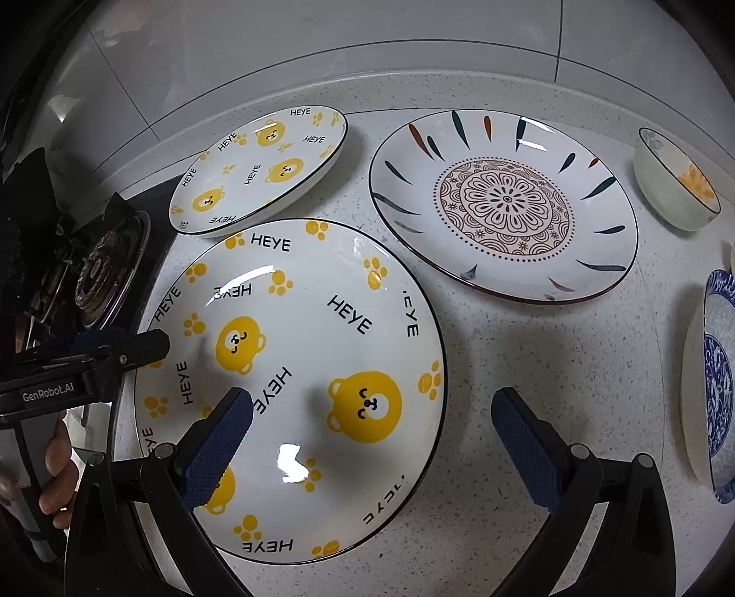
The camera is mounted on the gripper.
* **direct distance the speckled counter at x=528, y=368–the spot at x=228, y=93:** 0.47 m
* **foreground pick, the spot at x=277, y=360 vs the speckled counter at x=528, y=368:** the speckled counter at x=528, y=368
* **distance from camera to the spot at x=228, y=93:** 0.28 m
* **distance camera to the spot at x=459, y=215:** 0.18 m
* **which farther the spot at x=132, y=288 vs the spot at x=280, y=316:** the spot at x=132, y=288
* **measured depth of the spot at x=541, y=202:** 0.18 m
